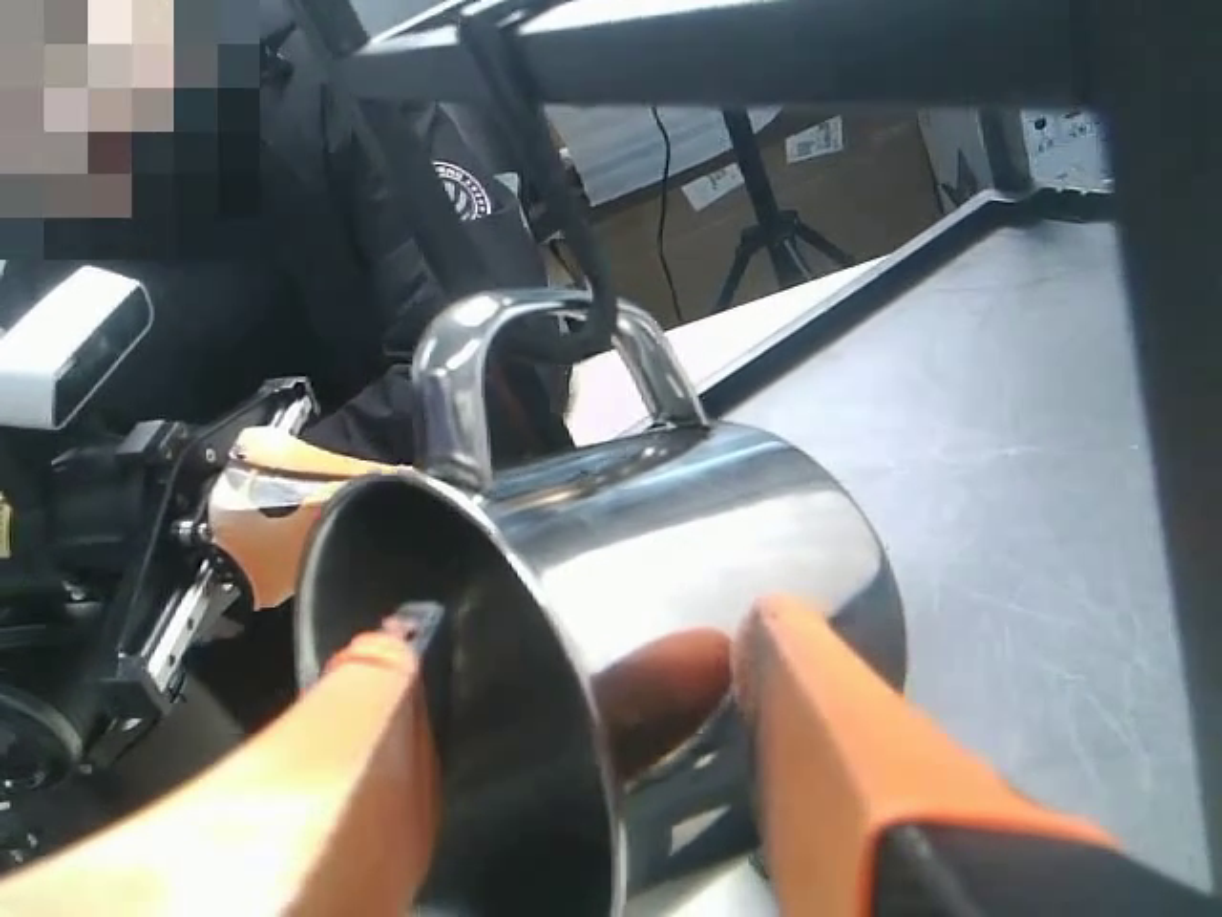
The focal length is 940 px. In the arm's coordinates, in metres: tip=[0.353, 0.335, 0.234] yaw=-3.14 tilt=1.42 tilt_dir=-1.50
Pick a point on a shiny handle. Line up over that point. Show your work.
Shiny handle: pixel (451, 354)
Going straight down, the gripper lands at: (604, 670)
Gap right in the image ≈ -0.011 m
Gap up in the image ≈ 0.037 m
Image right, in the arm's axes = (cos(yaw), sin(yaw)) = (cos(-3.14), sin(-3.14)) = (-1.000, -0.002)
Image up, in the arm's axes = (-sin(yaw), cos(yaw)) = (0.002, -1.000)
Move = gap right × image right + gap up × image up = -0.011 × (-1.000, -0.002) + 0.037 × (0.002, -1.000) = (0.011, -0.037) m
New position = tip + move = (0.353, 0.335) + (0.011, -0.037) = (0.364, 0.298) m
Distance to move = √(0.011² + (-0.037)²) = 0.039 m
Lined up before the move (within 0.02 m)? 0.039 ≥ 0.02, so no
